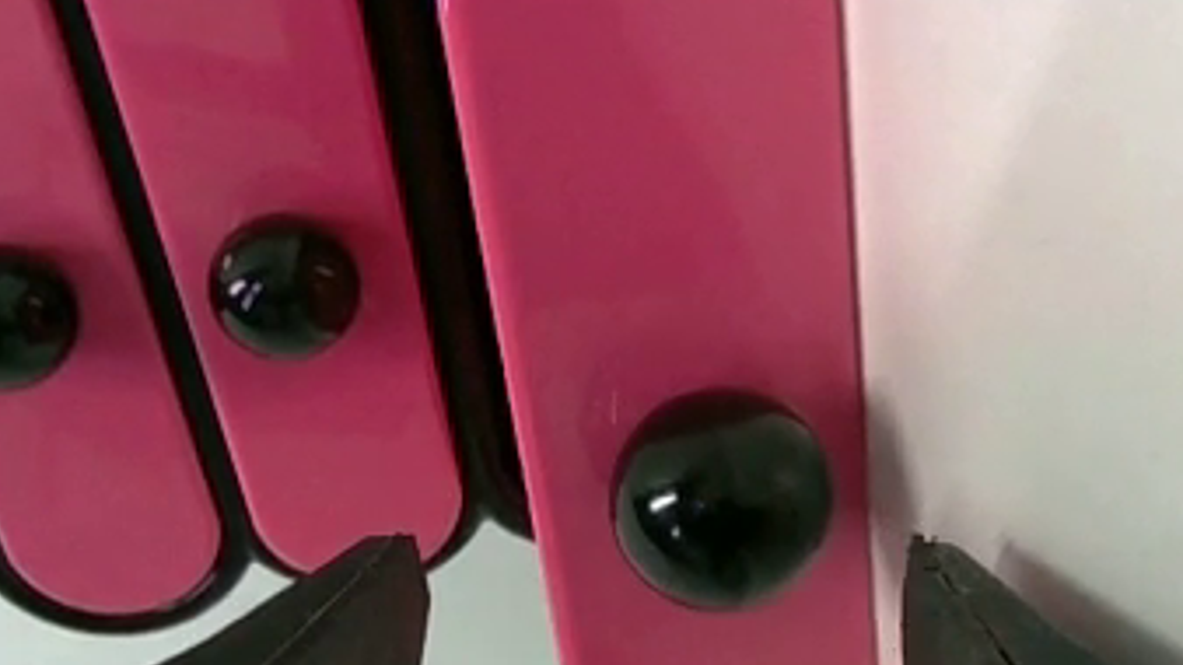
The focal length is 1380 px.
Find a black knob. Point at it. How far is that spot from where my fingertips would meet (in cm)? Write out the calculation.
Where the fingertips would meet: pixel (650, 568), depth ≈ 14.9 cm
Black knob: pixel (726, 481), depth ≈ 17.9 cm
Ahead = object depth − fingertip depth = 17.9 − 14.9 = 3.0 cm
Right of the fingertips ≈ 0.8 cm
Down from the fingertips ≈ -0.8 cm
Distance = √(ahead² + right² + down²) = √(3.0² + 0.8² + (-0.8)²) = 3.2 cm
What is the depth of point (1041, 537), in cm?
13.4
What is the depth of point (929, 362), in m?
0.16
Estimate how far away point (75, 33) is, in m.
0.28
